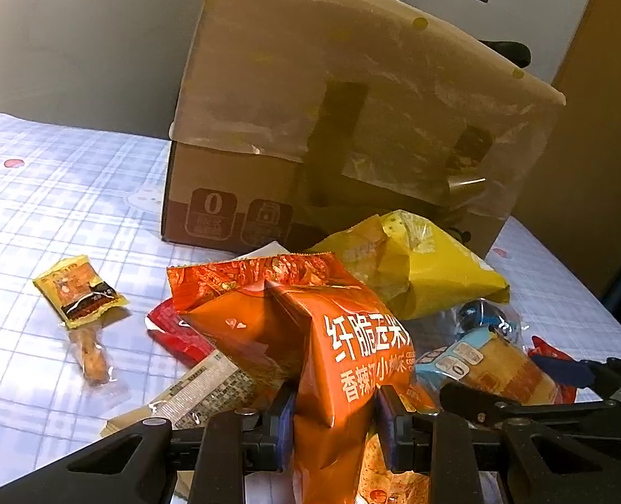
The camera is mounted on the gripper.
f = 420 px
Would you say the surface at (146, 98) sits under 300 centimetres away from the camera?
yes
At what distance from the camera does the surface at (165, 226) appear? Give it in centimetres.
Somewhere near 31.8 centimetres.
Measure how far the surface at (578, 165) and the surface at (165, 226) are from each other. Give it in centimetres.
They're about 73.1 centimetres apart.
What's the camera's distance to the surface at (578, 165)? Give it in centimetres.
66.3 centimetres from the camera.
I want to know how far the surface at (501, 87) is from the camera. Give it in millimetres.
Approximately 261 millimetres.
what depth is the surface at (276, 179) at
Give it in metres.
The depth is 0.305 metres.
